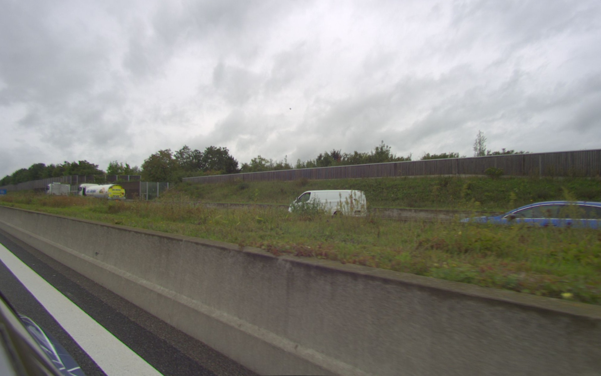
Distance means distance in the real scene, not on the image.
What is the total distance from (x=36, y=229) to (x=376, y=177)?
95.0ft

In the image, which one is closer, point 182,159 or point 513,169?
point 513,169

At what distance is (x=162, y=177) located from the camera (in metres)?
67.4

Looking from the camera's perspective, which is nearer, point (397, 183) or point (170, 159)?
point (397, 183)

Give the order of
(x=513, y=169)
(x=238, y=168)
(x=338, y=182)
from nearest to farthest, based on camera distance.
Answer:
(x=513, y=169), (x=338, y=182), (x=238, y=168)

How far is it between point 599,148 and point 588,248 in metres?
27.4

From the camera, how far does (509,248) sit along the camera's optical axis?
314cm

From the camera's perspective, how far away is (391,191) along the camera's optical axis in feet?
96.1

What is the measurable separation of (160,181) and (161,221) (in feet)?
217

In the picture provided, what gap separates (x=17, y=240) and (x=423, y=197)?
1019 inches

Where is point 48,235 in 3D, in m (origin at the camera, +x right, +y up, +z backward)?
(-6.23, -1.19, -7.88)

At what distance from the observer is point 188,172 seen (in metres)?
78.2

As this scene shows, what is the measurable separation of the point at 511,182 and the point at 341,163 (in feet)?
59.9

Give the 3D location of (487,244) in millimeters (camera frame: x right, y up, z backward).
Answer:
(1968, -571, -3205)

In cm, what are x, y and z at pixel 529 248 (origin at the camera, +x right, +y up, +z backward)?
(235, -60, -314)

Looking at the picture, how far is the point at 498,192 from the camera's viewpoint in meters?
24.0

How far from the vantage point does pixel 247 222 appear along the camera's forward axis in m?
6.90

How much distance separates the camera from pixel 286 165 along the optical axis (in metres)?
44.9

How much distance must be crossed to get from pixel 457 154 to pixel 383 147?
29.1 ft

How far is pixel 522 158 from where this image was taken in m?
25.3

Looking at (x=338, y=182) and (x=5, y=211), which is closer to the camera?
(x=5, y=211)

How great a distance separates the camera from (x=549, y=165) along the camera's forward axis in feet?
79.0

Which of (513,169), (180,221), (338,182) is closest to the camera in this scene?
(180,221)
